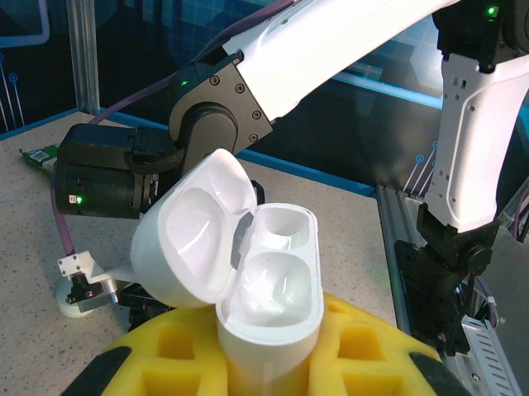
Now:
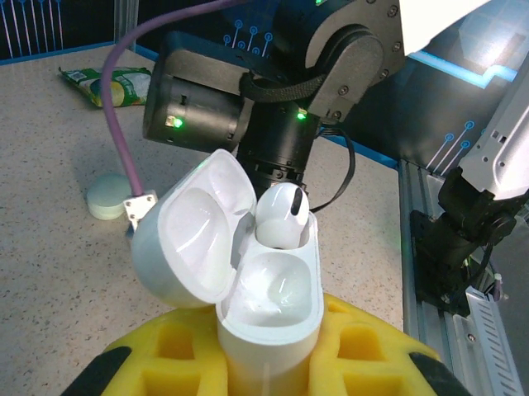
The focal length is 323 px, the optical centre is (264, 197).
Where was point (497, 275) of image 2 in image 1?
[490, 298]
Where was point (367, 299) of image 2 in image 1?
hidden
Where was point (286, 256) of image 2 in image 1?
moved
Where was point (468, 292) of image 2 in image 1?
[464, 323]
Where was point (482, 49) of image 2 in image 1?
[435, 75]
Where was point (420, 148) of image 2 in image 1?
[395, 171]
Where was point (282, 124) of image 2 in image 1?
hidden
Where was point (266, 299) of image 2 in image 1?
moved
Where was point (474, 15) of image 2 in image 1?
[422, 45]
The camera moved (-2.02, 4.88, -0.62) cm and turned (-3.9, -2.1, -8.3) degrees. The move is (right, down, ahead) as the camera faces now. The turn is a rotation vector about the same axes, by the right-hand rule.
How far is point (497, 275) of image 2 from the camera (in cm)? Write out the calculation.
In image 1: (490, 298)
Lens distortion: small
Without the rotation = (490, 298) rotated by (3.9, 2.1, 8.3) degrees = (487, 309)
Disparity in y = 309 − 275 = 34 px
Pixels from centre = 309 − 197 = 112 px
Depth = (focal length × move down − pixels from centre × move ahead) ÷ disparity = (323 × 4.88 − 112 × (-0.62)) ÷ 34 = (1576.24 − (-69.44)) ÷ 34 = 1645.68 ÷ 34 = 48.4 cm
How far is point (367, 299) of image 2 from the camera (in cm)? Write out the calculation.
In image 1: hidden, so can't triangulate
Depth ≈ 38.0 cm
